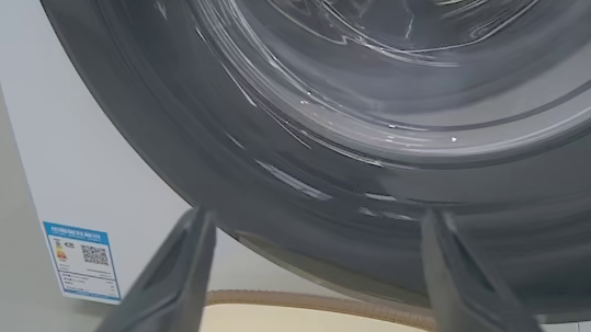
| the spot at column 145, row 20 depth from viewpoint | 341 millimeters. |
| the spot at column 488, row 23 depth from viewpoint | 361 millimeters. |
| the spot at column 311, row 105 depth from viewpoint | 390 millimeters. |
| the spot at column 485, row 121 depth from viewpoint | 369 millimeters. |
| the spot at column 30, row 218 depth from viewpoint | 695 millimeters. |
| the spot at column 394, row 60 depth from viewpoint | 387 millimeters. |
